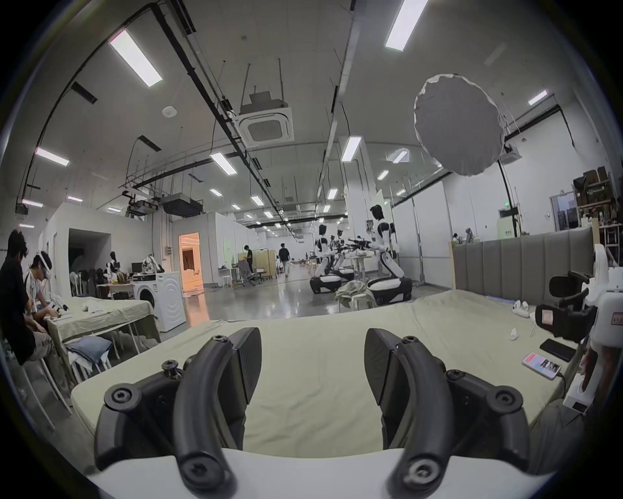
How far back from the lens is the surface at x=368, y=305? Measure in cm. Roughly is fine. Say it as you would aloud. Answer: One hundred sixty-nine centimetres.
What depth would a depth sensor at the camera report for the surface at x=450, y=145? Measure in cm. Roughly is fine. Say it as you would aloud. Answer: One hundred five centimetres.
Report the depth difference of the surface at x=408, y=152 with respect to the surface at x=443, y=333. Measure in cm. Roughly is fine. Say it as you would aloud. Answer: Six hundred thirty-four centimetres.
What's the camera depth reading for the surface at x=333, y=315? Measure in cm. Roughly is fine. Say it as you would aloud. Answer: One hundred sixteen centimetres.
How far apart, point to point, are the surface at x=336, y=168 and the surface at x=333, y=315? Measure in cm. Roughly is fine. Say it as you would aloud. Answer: Seven hundred forty-seven centimetres.
